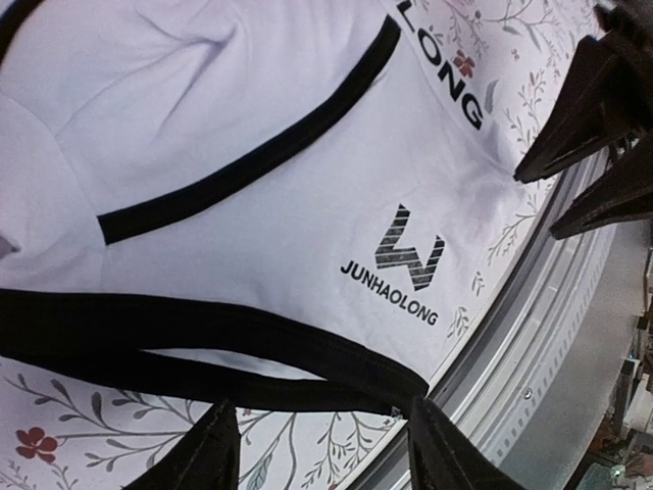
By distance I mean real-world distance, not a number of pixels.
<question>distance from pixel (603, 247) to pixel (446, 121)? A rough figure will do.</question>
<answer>30 cm</answer>
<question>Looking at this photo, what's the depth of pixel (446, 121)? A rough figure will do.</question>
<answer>17 cm</answer>
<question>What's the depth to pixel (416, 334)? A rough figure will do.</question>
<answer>17 cm</answer>
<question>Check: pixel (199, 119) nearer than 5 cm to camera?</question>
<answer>No</answer>
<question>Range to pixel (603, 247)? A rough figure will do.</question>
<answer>31 cm</answer>
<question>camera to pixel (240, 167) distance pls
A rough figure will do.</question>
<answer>12 cm</answer>
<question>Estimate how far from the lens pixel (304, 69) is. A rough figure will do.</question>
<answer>13 cm</answer>
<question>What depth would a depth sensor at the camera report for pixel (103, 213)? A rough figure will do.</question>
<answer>10 cm</answer>
